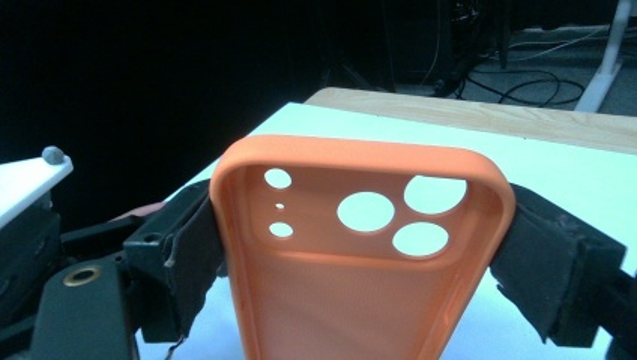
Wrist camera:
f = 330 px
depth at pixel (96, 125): 32.9 in
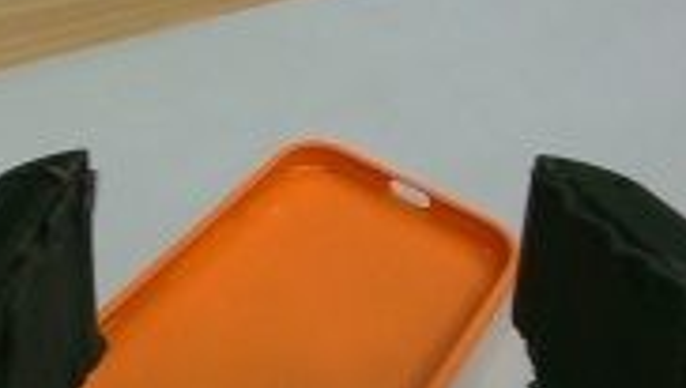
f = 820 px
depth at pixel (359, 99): 11.0 in
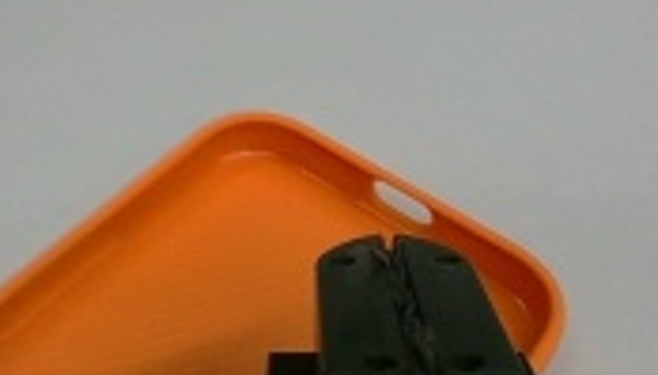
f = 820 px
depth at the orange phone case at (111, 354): 5.1 in
